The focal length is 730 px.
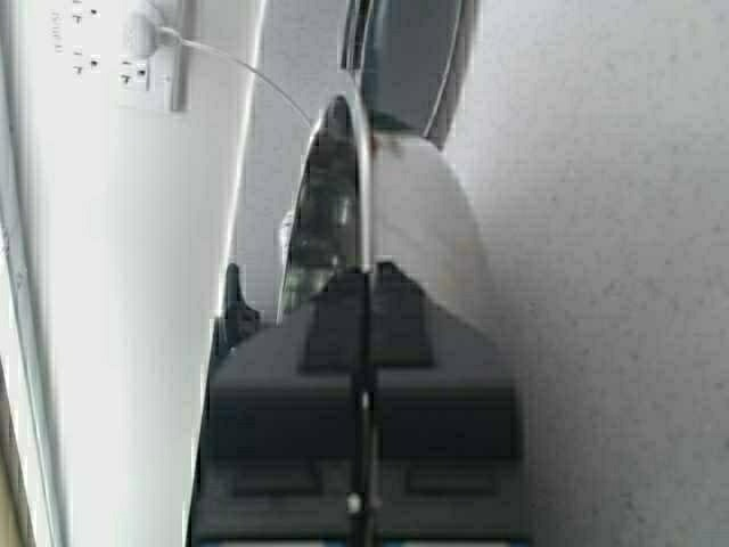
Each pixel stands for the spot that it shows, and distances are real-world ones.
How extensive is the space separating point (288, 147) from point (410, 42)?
0.289 metres

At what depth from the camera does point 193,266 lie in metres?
0.747

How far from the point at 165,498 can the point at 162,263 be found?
517 mm

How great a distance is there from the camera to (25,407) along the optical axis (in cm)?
84.3

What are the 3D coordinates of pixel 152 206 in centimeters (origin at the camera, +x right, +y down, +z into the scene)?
(-23.0, -4.8, 68.6)

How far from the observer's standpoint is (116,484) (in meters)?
1.057

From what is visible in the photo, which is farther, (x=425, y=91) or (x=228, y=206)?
(x=228, y=206)

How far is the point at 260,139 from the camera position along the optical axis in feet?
2.039

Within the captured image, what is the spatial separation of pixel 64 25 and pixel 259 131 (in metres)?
0.165

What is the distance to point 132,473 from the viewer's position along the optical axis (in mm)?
1037

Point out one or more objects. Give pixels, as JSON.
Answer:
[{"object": "bowl", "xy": [343, 194]}]

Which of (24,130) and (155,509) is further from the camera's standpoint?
(155,509)

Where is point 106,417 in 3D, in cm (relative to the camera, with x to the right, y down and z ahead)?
(-37.0, 20.3, 92.9)

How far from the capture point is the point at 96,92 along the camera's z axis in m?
0.594

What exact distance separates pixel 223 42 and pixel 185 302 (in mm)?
322

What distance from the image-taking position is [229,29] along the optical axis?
55.5 centimetres

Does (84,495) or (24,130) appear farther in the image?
(84,495)

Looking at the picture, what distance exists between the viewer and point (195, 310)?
0.795 metres
